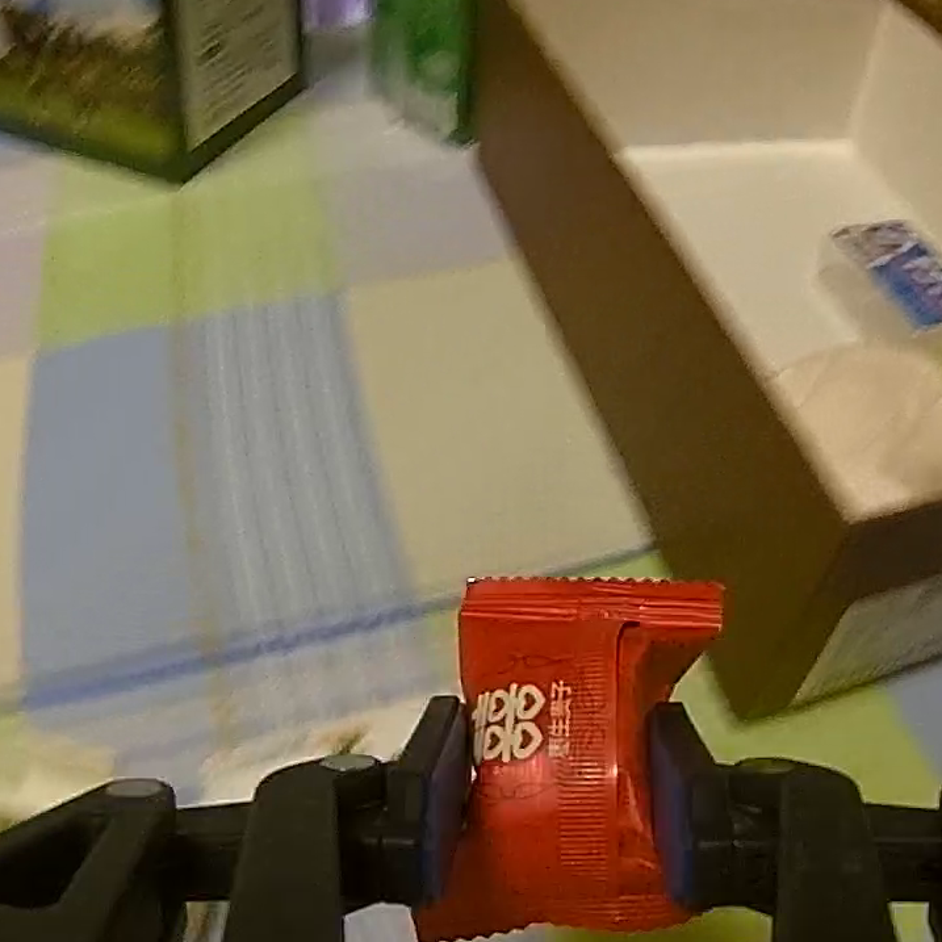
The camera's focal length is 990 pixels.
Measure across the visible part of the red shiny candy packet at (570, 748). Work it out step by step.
Physical size ~ 5.7 cm
Opposite edges: (551, 926), (589, 579)
Apparent size = sqrt((589 - 551)**2 + (926 - 579)**2) = 349 px
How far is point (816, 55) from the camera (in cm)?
52.5
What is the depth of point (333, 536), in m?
0.359
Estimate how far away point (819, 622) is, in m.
0.276
